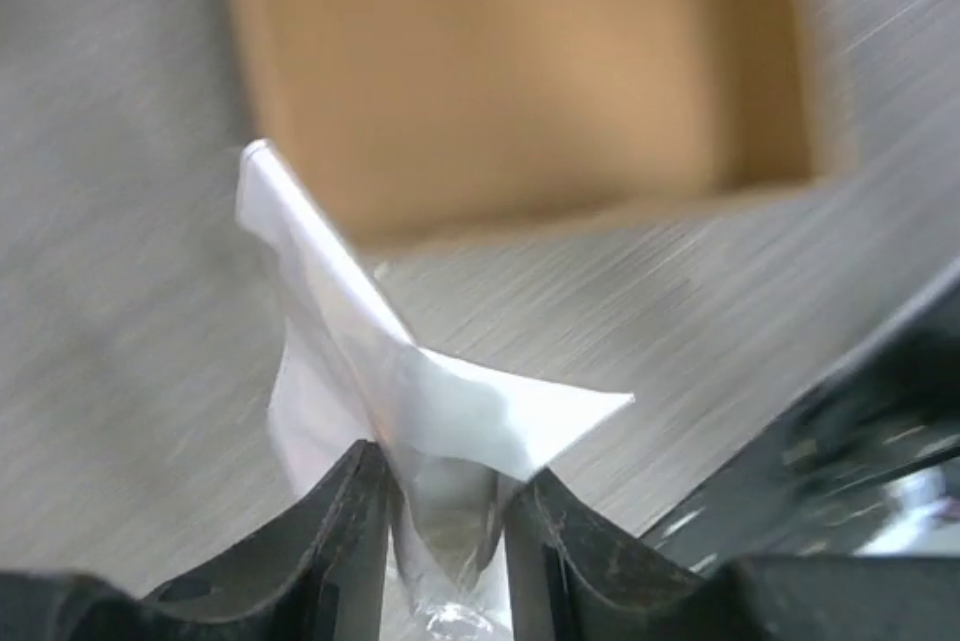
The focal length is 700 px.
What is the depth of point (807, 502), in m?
0.400
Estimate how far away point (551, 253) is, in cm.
34.2
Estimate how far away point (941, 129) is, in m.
0.427
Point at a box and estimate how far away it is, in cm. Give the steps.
Location: (465, 94)
Edge pixels: (249, 97), (821, 97)
Apparent span = 821 - 249 = 572 px
Actual span ≈ 27.6 cm
Distance = focal length * actual span / apparent span = 700 * 27.6 / 572 = 33.8 cm
